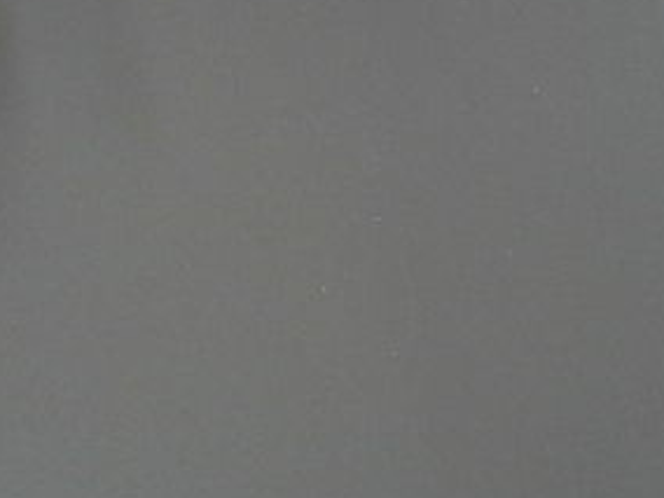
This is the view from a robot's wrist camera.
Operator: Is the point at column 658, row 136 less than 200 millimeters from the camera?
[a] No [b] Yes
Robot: a
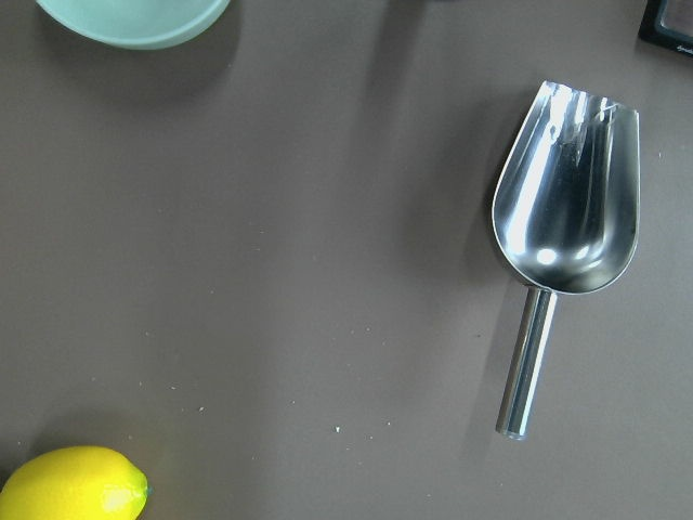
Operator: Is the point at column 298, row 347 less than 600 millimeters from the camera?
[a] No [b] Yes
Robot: b
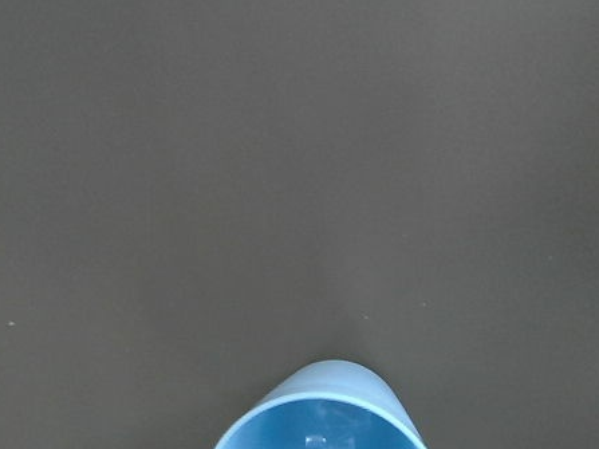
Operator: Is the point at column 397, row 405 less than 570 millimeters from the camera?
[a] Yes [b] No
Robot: a
